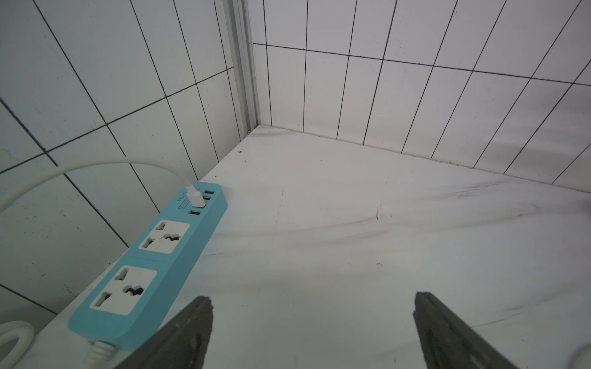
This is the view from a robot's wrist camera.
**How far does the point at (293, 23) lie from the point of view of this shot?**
36.2cm

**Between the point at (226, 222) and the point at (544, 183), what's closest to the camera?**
the point at (226, 222)

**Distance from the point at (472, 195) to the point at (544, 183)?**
14.8cm

